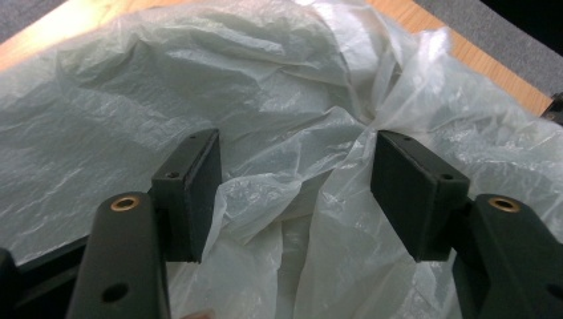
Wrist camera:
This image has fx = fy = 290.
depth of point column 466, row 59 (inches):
13.6
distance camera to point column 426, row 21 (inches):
13.9
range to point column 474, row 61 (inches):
13.6
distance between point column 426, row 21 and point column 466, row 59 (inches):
2.6
